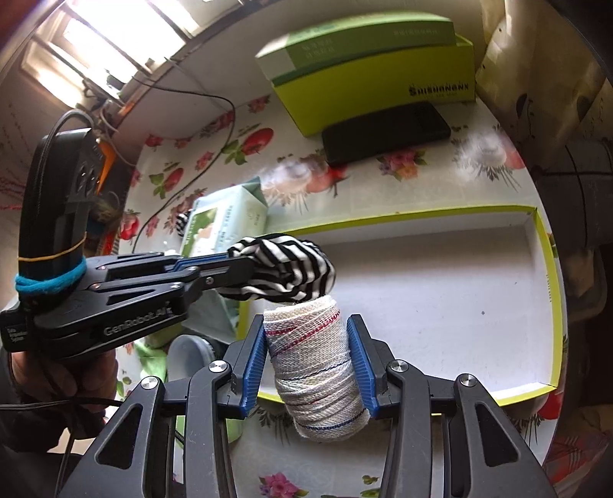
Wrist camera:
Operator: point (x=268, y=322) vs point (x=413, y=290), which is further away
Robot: Point (x=413, y=290)
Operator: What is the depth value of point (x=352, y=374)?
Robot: 9.6 cm
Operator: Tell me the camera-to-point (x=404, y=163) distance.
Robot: 23.2 cm
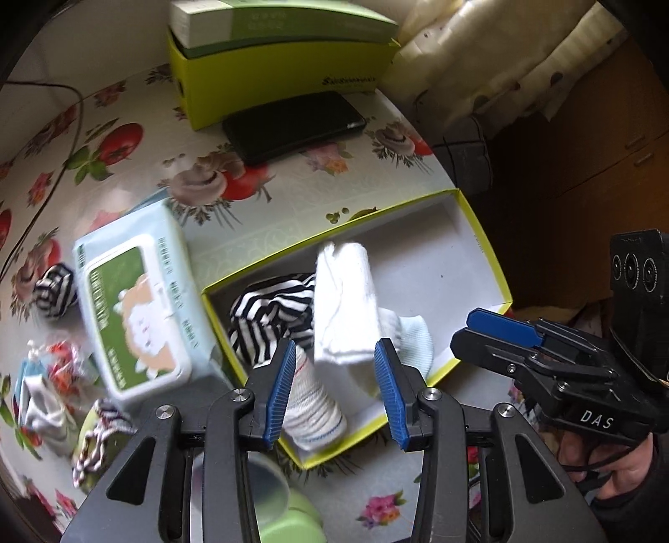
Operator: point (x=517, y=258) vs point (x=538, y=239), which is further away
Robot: Point (x=517, y=258)
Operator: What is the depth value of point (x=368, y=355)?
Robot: 15.4 cm
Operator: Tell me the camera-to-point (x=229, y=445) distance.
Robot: 5.5 cm
